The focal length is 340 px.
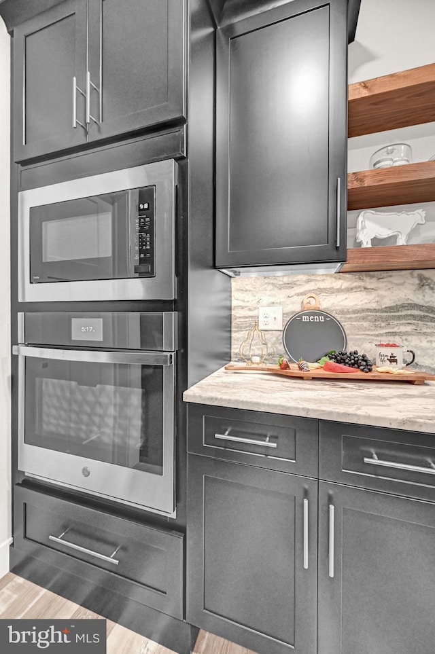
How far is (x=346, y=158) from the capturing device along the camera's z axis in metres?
1.26

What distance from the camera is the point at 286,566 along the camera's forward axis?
3.44 ft

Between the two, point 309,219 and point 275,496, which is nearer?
point 275,496

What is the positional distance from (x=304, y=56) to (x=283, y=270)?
826 millimetres

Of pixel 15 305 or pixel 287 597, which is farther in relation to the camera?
pixel 15 305

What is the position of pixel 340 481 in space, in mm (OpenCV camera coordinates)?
(357, 450, 975)

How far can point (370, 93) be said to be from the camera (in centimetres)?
127

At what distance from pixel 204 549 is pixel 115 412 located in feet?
1.91

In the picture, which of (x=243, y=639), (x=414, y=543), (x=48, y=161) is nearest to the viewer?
(x=414, y=543)

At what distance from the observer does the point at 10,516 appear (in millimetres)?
1593

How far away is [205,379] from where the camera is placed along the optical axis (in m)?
1.37

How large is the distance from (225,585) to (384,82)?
1.89 meters

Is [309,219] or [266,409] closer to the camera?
[266,409]

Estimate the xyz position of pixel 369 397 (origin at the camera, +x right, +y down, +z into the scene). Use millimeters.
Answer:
(503, 234, 1110)

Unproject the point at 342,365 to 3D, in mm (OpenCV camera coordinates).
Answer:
(544, 165, 1455)

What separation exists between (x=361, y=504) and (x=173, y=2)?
5.81 feet

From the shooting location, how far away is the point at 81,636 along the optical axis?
1.25 meters

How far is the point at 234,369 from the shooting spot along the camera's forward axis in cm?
153

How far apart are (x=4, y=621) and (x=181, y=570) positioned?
78 centimetres

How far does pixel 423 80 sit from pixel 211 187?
2.81ft

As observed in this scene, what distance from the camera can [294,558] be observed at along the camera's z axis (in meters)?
1.04

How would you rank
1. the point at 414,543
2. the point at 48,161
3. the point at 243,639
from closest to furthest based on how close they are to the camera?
the point at 414,543 < the point at 243,639 < the point at 48,161

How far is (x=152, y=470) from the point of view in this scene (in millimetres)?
1234
